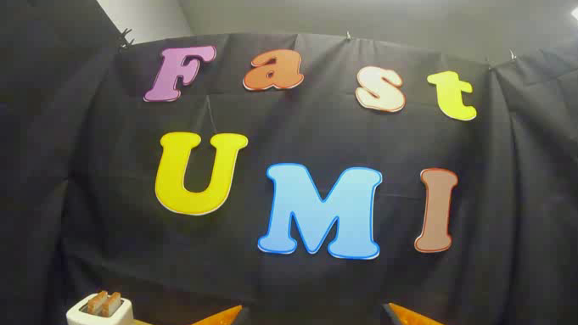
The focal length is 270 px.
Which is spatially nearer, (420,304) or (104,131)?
(420,304)

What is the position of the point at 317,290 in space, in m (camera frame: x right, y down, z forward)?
(0.069, 0.395, 0.661)

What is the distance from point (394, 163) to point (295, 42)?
635 mm

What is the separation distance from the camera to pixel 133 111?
85.1 cm

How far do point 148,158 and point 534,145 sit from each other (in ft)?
4.386

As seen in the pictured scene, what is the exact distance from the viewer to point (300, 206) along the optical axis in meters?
0.734

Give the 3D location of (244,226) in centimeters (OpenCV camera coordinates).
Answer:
(-12.6, 19.6, 72.3)

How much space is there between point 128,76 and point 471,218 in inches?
54.44

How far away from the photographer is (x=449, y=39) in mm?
1405

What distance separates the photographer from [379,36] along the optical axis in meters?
1.558

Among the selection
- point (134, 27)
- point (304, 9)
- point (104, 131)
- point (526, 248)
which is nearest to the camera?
point (526, 248)

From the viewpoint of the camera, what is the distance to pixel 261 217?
73.1cm

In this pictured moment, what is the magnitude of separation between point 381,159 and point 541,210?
611mm

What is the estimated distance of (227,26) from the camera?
1667 millimetres

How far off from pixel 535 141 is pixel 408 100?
532mm

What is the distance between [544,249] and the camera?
1.755 ft

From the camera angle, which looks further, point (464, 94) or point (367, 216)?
point (464, 94)

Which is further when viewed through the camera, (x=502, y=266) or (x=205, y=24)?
(x=205, y=24)

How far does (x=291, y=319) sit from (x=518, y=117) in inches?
45.53

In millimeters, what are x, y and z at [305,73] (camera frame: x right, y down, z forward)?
(51, -355, 898)

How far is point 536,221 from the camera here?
1.957 ft

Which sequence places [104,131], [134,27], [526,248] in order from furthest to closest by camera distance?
[134,27], [104,131], [526,248]

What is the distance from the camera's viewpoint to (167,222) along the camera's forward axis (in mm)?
724
